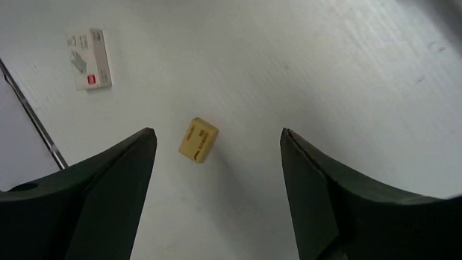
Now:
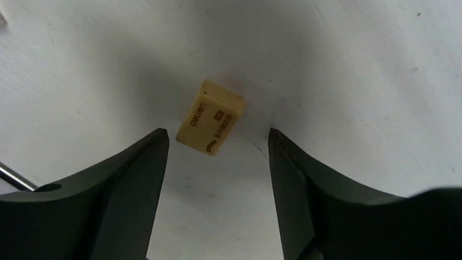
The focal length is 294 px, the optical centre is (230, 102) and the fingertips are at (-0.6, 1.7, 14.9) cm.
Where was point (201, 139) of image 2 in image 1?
[191, 150]
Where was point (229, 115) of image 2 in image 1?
[207, 133]
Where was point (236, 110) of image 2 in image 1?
[211, 131]
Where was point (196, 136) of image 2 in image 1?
[189, 148]
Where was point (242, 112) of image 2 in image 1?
[216, 134]
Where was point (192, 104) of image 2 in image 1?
[189, 126]
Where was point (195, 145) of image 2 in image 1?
[188, 154]
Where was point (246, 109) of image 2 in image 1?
[219, 135]
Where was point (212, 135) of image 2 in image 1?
[197, 147]
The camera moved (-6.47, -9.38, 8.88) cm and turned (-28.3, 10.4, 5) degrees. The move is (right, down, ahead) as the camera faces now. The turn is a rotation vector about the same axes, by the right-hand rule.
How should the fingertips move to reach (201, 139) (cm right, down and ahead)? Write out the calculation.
Match in image 1: (191, 150)
Lens distortion: small
Corrected for the turn = (191, 150) rotated by (28.3, -10.4, -5) degrees = (129, 5)
Disparity in y = 5 - 139 = -134 px
Pixels from centre = 5 - 102 = -97 px
Depth = (focal length * move down - pixels from centre * move ahead) / disparity = (294 * (-9.38) - (-97) * 8.88) / (-134) = (-2757.72 - (-861.36)) / (-134) = -1896.36 / (-134) = 14.2 cm
Right of the camera = (x - centre x) * depth / focal length = (201 - 230) * 14.2 / 294 = -1.4 cm
Down from the camera = (y - centre y) * depth / focal length = (139 - 102) * 14.2 / 294 = 1.8 cm
Offset = (right, down, depth) - fingertips = (-1.4, 1.8, 14.2) - (-0.6, 1.7, 14.9) = (-0.8, 0.1, -0.7) cm
Between the fingers? yes
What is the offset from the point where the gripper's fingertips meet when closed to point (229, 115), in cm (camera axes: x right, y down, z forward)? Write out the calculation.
Match in image 1: (207, 133)
Lens distortion: small
Corrected for the turn = (207, 133) rotated by (28.3, -10.4, -5) degrees = (143, -15)
Disparity in y = -15 - 115 = -130 px
Pixels from centre = -15 - 102 = -117 px
Depth = (focal length * move down - pixels from centre * move ahead) / disparity = (294 * (-9.38) - (-117) * 8.88) / (-130) = (-2757.72 - (-1038.96)) / (-130) = -1718.76 / (-130) = 13.2 cm
Right of the camera = (x - centre x) * depth / focal length = (229 - 230) * 13.2 / 294 = 0.0 cm
Down from the camera = (y - centre y) * depth / focal length = (115 - 102) * 13.2 / 294 = 0.6 cm
Offset = (right, down, depth) - fingertips = (0.0, 0.6, 13.2) - (-0.6, 1.7, 14.9) = (0.6, -1.1, -1.7) cm
Between the fingers? no
